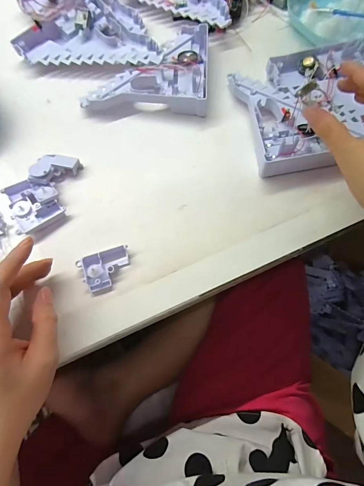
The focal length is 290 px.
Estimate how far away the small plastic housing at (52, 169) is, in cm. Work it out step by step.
Opposite edges: (27, 179), (81, 163)
Physical span ~ 6.3 cm
Span in the image = sqrt((81 - 27)**2 + (179 - 163)**2) = 56 px
Distance = focal length * physical span / span in the image = 290 * 6.3 / 56 = 32.6 cm
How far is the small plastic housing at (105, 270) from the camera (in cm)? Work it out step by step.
Opposite edges: (75, 265), (127, 248)
Physical span ~ 5.4 cm
Span in the image = sqrt((127 - 75)**2 + (265 - 248)**2) = 55 px
Distance = focal length * physical span / span in the image = 290 * 5.4 / 55 = 28.5 cm
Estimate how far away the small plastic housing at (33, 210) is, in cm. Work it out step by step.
Opposite edges: (10, 214), (58, 194)
Physical span ~ 5.6 cm
Span in the image = sqrt((58 - 10)**2 + (214 - 194)**2) = 52 px
Distance = focal length * physical span / span in the image = 290 * 5.6 / 52 = 31.2 cm
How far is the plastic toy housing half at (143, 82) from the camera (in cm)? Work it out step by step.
Opposite edges: (80, 99), (207, 99)
Physical span ~ 16.7 cm
Span in the image = 207 - 80 = 127 px
Distance = focal length * physical span / span in the image = 290 * 16.7 / 127 = 38.1 cm
